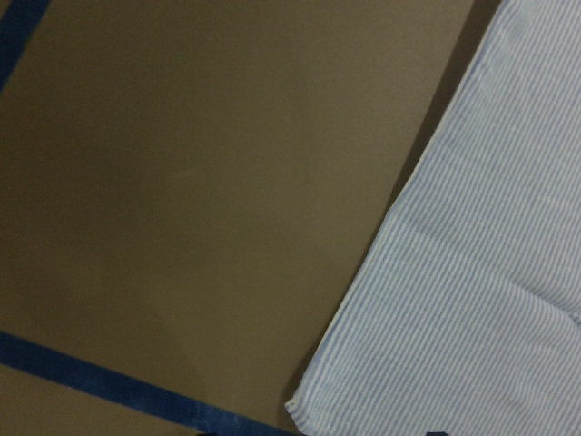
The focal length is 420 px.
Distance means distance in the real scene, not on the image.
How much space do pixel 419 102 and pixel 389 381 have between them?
107 mm

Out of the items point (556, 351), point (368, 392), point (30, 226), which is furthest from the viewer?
point (556, 351)

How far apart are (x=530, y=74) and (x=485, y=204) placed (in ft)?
0.190

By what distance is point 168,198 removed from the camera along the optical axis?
0.143 metres

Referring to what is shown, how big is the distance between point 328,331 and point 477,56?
12.2 centimetres

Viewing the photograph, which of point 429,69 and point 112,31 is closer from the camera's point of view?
point 112,31

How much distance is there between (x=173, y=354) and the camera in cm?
14.4

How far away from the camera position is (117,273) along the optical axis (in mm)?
139

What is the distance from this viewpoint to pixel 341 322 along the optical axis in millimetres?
155

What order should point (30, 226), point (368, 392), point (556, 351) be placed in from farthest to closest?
point (556, 351) > point (368, 392) > point (30, 226)

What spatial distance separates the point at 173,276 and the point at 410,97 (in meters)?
0.111

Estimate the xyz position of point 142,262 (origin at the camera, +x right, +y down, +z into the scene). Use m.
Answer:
(-0.050, 0.014, 0.141)

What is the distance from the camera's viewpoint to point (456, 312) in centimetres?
16.3

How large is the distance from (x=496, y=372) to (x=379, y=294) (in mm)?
59

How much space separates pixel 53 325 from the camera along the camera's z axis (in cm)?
13.5

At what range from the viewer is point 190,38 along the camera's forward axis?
143 millimetres

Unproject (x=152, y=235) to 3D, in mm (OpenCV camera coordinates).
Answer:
(-46, 5, 141)

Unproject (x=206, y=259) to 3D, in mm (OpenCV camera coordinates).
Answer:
(-29, 13, 146)

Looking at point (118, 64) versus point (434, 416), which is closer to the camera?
point (118, 64)

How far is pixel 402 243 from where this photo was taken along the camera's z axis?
0.523 feet

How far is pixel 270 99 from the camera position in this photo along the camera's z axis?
0.150 meters

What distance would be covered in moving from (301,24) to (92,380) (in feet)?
0.464
